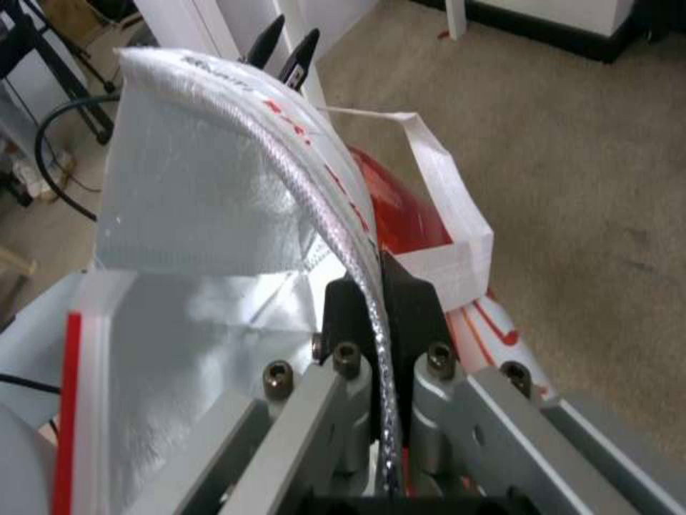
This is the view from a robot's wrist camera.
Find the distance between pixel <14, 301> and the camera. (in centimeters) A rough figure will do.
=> 134 cm.
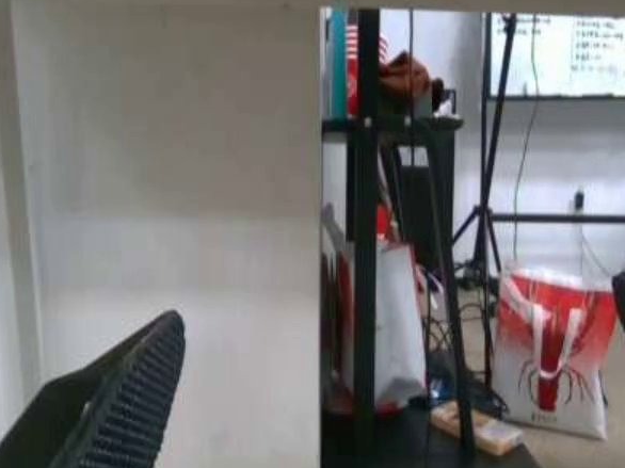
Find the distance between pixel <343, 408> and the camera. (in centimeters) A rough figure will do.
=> 114 cm.
